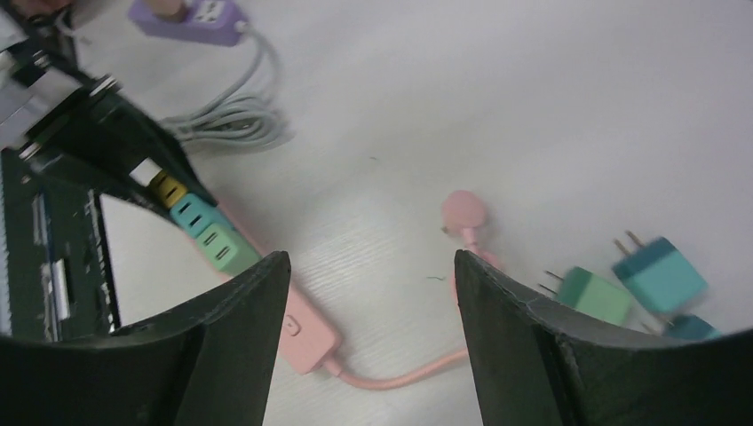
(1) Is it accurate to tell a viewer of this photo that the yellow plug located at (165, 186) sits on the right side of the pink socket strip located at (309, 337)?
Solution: No.
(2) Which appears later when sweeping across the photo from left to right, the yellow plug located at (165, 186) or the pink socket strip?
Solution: The pink socket strip.
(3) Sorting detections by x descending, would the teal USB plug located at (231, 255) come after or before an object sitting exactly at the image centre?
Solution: After.
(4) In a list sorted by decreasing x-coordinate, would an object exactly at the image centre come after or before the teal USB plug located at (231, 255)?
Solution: Before.
